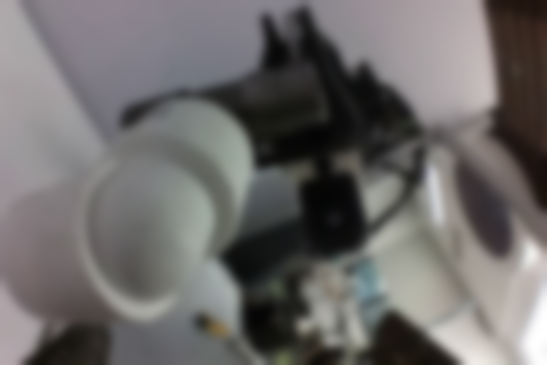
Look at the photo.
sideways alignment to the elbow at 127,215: 0.8 inches left
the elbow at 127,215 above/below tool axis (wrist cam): 2.2 inches up
